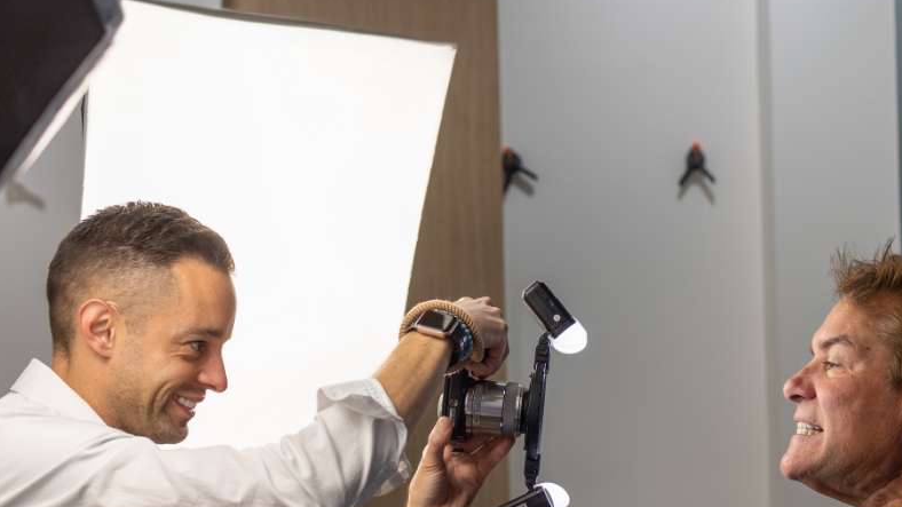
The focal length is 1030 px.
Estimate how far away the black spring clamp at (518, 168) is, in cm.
281.4
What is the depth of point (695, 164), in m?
2.799
